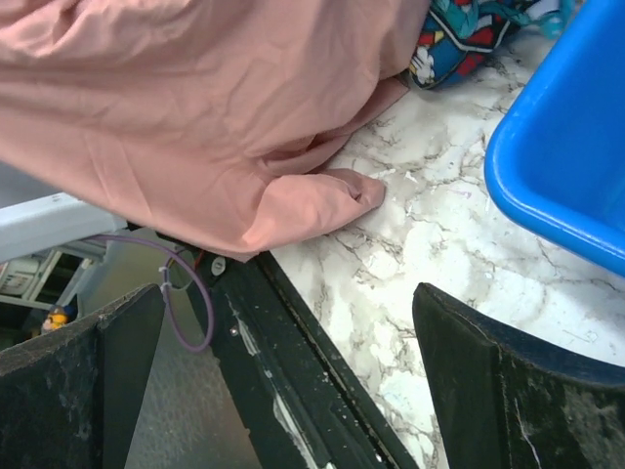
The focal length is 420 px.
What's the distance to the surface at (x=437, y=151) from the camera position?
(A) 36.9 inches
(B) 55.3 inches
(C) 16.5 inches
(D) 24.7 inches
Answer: (C)
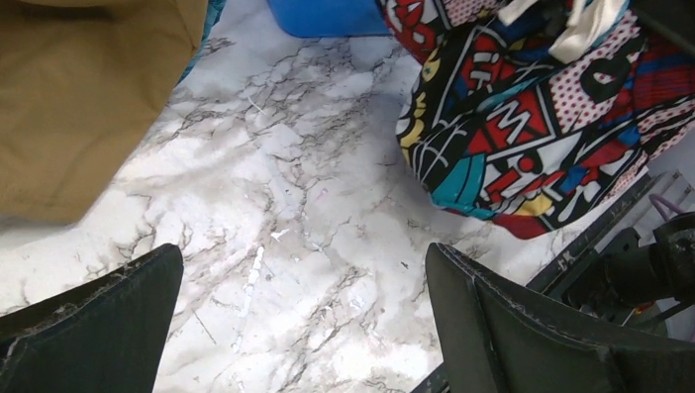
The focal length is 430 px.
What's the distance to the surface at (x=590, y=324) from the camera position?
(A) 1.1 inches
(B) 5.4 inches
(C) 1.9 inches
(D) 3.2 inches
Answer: (D)
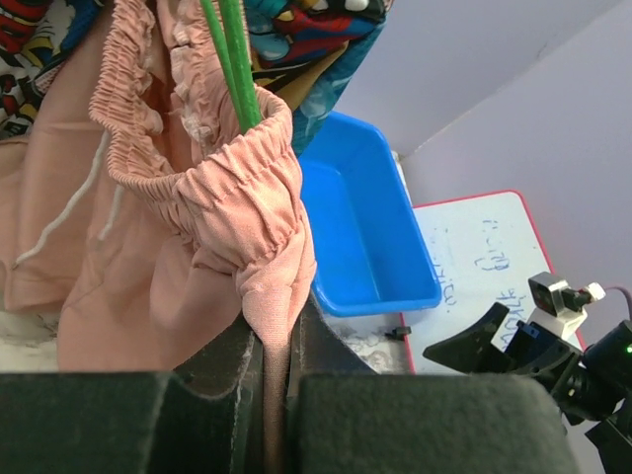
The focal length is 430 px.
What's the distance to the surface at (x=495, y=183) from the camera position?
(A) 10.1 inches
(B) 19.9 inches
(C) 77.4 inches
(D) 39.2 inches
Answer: (D)
